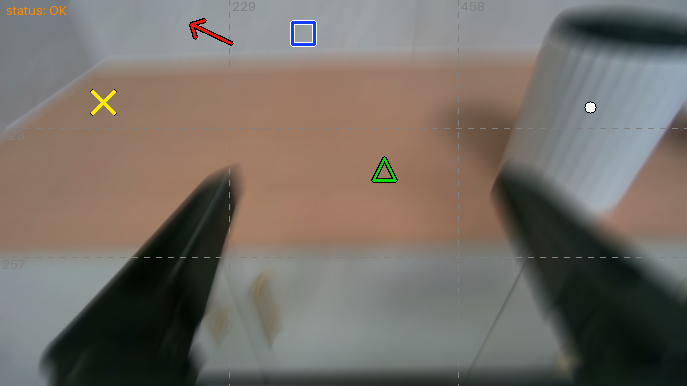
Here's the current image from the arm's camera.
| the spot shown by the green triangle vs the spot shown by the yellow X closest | The spot shown by the green triangle |
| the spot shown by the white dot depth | 35.6 cm |
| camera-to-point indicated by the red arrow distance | 81.2 cm |
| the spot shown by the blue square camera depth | 83.3 cm |
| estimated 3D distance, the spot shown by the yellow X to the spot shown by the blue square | 45.8 cm |
